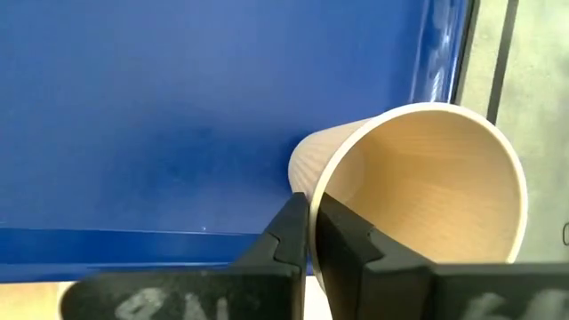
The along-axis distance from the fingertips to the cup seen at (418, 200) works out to 1 inch.
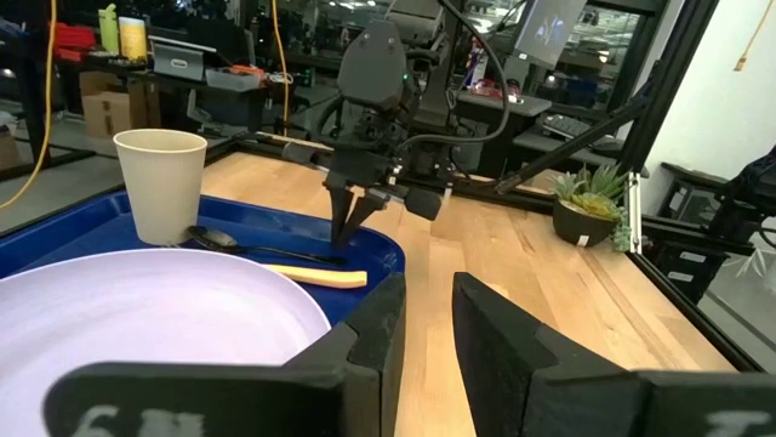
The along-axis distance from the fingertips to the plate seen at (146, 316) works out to 7 inches.
